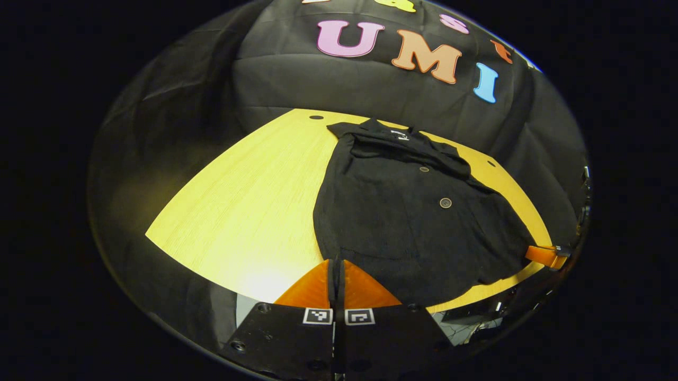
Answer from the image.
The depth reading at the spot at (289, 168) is 11 inches.
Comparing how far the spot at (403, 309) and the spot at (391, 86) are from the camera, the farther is the spot at (391, 86).
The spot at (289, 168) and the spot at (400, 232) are 8 inches apart.
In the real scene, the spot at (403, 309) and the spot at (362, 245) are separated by 4 inches, point to point.
